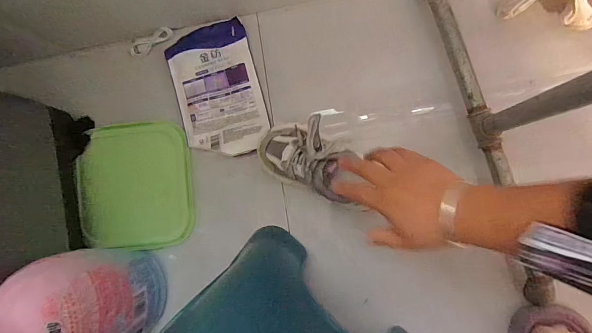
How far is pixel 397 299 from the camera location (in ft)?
1.663

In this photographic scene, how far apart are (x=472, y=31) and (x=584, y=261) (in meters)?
0.408

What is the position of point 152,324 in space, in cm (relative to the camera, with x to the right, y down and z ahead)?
(-21.1, 23.2, 51.3)

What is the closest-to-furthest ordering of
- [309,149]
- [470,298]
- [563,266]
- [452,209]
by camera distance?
[563,266]
[452,209]
[309,149]
[470,298]

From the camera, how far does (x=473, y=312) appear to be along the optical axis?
0.492 meters

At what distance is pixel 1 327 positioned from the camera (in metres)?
0.327

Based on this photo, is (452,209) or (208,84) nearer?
(452,209)

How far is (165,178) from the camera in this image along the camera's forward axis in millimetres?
547

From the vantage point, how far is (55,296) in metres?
0.361

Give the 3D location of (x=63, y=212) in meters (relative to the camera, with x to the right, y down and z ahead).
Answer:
(-0.331, 0.064, 0.495)

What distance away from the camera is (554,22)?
478mm

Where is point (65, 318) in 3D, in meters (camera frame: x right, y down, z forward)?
(-0.235, 0.154, 0.356)

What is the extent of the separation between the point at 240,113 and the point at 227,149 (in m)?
0.061

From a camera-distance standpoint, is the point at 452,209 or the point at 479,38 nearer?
the point at 452,209

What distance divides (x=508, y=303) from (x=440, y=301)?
9.1 centimetres

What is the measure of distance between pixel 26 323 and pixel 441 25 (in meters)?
0.603

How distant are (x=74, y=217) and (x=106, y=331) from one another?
0.625ft

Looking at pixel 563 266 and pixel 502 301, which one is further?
pixel 502 301

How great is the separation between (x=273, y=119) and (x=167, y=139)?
0.172 m

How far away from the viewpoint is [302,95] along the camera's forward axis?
552 millimetres

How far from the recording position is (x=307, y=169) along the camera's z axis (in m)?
0.445

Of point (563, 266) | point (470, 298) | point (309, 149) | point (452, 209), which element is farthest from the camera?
point (470, 298)

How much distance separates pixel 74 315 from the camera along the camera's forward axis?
36.6 cm
